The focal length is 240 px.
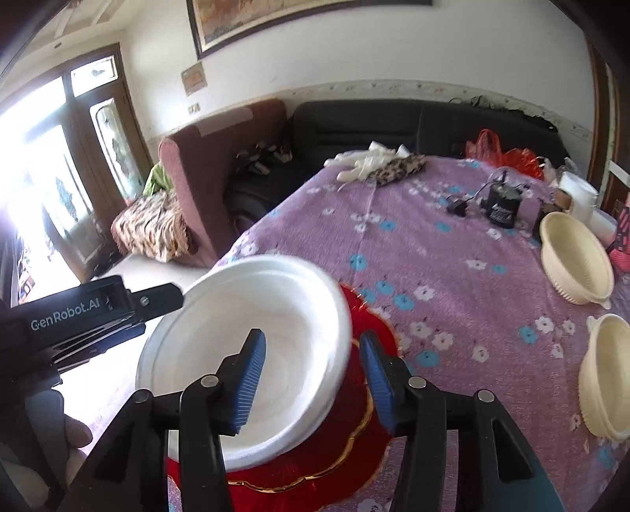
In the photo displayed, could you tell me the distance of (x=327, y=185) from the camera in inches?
17.48

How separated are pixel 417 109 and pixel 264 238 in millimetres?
1319

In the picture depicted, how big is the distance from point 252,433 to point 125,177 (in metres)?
3.258

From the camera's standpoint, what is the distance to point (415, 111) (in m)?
1.062

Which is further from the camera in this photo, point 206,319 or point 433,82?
point 433,82

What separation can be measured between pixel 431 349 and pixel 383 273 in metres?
0.103

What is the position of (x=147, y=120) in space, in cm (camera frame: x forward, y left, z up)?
(203.1, 202.2, 187.3)

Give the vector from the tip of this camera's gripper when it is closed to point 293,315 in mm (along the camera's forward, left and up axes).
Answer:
(44, 14, 5)

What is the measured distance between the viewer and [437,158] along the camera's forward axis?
50.1 cm

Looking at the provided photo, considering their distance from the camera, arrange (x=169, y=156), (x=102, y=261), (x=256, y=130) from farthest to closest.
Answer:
(x=102, y=261) → (x=256, y=130) → (x=169, y=156)

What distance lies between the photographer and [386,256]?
28.1 cm

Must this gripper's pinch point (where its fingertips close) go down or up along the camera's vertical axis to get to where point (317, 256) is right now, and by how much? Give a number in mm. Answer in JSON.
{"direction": "up", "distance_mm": 56}

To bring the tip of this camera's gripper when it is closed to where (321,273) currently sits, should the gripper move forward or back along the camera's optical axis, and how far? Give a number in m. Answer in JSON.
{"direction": "forward", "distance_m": 0.024}

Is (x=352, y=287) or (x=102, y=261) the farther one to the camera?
(x=102, y=261)

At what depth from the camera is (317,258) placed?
29.4 centimetres

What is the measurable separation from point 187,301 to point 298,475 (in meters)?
0.153

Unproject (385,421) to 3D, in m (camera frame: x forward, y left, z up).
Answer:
(0.071, -0.026, -0.053)

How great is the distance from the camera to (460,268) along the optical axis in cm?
24.7

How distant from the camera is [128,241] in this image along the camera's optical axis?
1.771 m

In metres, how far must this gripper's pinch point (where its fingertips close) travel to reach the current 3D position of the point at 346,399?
0.058

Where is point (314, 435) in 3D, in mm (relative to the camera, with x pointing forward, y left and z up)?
(132, -2, -106)

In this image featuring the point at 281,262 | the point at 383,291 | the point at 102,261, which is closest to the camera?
the point at 281,262

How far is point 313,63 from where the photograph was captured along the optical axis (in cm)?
121.7

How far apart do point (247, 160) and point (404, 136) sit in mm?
892

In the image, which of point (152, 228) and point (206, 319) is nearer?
point (206, 319)

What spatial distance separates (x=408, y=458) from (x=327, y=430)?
0.339ft

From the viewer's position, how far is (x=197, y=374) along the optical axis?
161 mm
